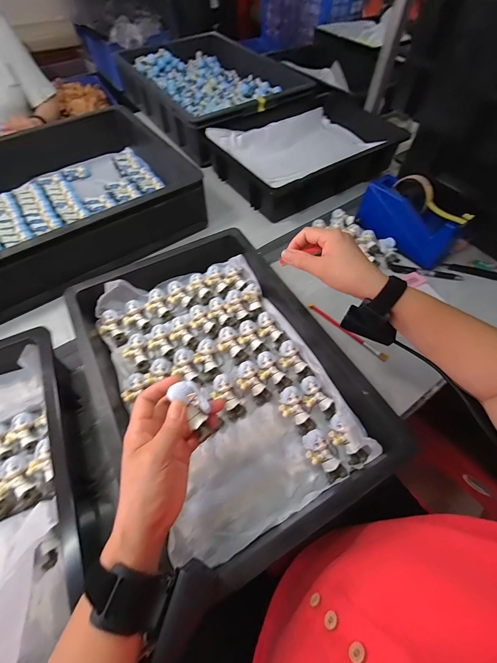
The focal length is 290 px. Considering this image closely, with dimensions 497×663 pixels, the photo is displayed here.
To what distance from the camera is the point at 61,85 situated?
1.750 meters

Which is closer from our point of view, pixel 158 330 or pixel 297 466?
pixel 297 466

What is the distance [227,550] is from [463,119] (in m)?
0.710

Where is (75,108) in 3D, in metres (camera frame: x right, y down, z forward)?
(-1.032, -1.328, 1.707)

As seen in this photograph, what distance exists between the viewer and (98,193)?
0.676 metres

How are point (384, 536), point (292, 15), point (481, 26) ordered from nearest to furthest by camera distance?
1. point (384, 536)
2. point (481, 26)
3. point (292, 15)

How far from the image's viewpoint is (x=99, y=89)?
179.6 centimetres

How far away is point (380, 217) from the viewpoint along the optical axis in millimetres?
591

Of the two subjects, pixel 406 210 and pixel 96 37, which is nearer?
pixel 406 210

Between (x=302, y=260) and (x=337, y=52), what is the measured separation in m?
1.048

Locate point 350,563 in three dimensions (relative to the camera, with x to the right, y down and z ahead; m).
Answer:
(0.093, 0.213, 0.262)

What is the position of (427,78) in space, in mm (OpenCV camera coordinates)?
(304, -432, 487)

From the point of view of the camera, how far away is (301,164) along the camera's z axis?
2.477 feet

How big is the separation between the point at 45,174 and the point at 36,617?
0.856 meters

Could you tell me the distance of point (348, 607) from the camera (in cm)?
22.5

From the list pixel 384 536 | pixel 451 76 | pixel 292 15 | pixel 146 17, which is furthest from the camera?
pixel 292 15

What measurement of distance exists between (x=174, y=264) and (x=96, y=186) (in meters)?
0.375

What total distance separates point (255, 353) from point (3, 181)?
0.746 metres

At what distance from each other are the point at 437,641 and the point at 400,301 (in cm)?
28.9

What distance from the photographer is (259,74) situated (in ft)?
2.851

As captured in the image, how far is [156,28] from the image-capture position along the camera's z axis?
1518 mm

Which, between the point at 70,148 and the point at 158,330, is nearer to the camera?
the point at 158,330

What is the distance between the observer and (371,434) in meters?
0.372
